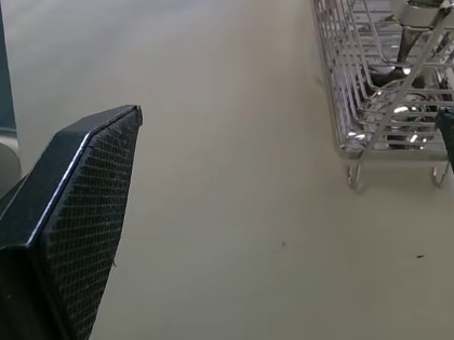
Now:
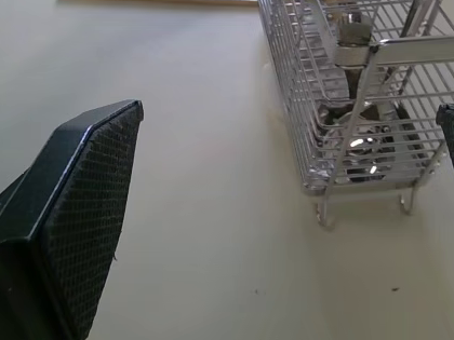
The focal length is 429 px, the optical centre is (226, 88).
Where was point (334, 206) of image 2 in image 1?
[367, 171]
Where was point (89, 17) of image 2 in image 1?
out of view
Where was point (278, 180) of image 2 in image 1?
[313, 140]
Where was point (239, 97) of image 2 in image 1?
[279, 56]
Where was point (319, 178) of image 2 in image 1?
[357, 142]
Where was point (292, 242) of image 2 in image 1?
[323, 200]
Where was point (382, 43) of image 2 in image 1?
out of view
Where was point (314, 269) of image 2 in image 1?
[343, 228]
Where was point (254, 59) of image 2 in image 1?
[296, 20]
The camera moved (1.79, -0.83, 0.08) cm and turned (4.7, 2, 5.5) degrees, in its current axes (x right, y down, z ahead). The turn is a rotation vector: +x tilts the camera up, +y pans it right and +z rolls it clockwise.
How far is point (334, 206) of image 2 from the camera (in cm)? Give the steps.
In image 1: (367, 171)
Lens distortion: small
Corrected for the turn = (367, 171) rotated by (-4.7, -2, -5.5) degrees = (362, 194)
Disparity in x = 362 - 334 = 28 px
Pixels from centre = 362 - 226 = 136 px
Depth = (focal length * move right - pixels from centre * move ahead) / disparity = (429 * 1.79 - 136 * 0.08) / 28 = (767.91 - 10.88) / 28 = 757.03 / 28 = 27.0 cm
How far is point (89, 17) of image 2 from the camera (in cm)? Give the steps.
In image 1: out of view, so can't triangulate
Estimated depth ≈ 40.5 cm
